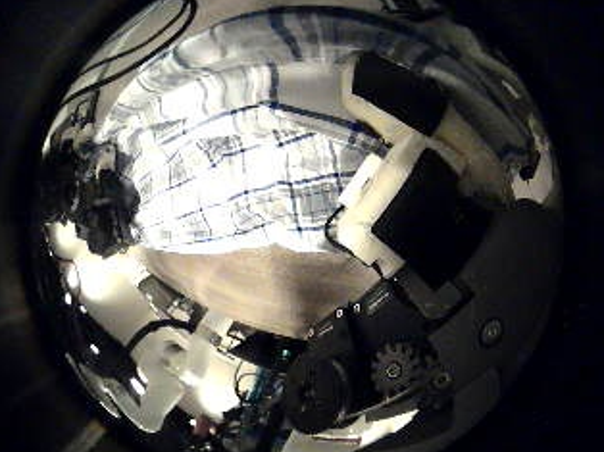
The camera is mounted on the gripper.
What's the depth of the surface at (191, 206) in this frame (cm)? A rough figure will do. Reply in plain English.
Relative to the camera, the surface at (191, 206) sits at a depth of 11 cm.
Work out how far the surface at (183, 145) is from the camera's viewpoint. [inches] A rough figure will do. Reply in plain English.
The depth of the surface at (183, 145) is 4 in.
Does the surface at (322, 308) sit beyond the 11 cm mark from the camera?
Yes.
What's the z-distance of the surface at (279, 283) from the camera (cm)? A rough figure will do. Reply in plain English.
Seen from the camera, the surface at (279, 283) lies at a depth of 17 cm.
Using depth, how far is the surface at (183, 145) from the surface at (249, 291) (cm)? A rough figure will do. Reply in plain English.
Measured in 3D, the distance from the surface at (183, 145) to the surface at (249, 291) is 21 cm.
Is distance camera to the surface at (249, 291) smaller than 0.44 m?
Yes.
